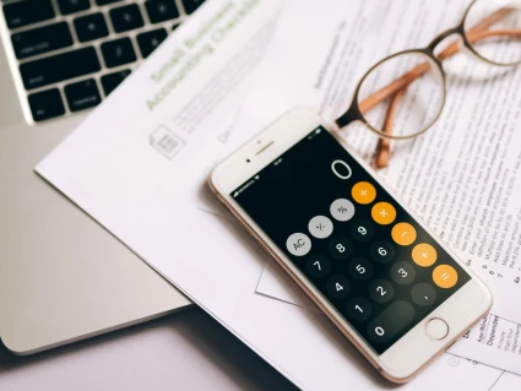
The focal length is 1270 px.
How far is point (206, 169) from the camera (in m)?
0.602
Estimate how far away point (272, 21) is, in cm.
62.5
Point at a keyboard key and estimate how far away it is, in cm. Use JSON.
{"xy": [59, 68], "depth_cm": 61.1}
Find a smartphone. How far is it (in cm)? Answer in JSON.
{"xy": [349, 245], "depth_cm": 58.4}
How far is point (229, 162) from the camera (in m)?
0.596
